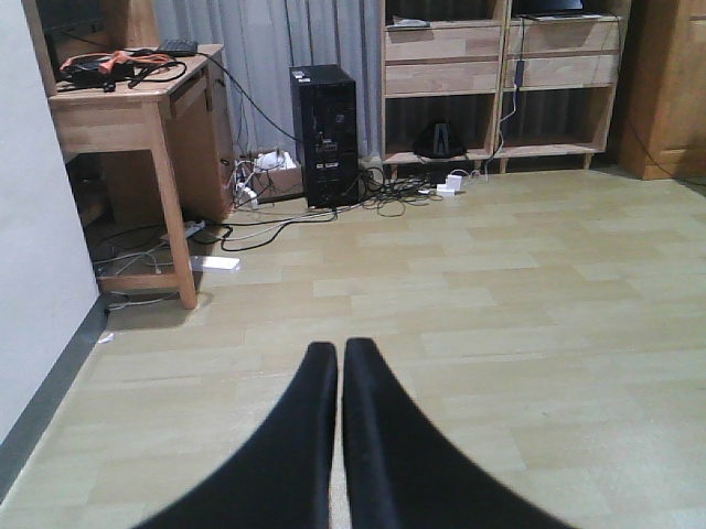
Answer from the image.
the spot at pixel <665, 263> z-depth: 6.8 ft
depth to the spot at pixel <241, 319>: 5.6 ft
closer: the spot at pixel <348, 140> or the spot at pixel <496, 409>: the spot at pixel <496, 409>
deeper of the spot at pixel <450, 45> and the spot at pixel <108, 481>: the spot at pixel <450, 45>
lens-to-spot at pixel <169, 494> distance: 3.7 ft
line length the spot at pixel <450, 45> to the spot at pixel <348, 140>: 2.1 ft
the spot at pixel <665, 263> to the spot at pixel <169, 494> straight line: 6.2 ft
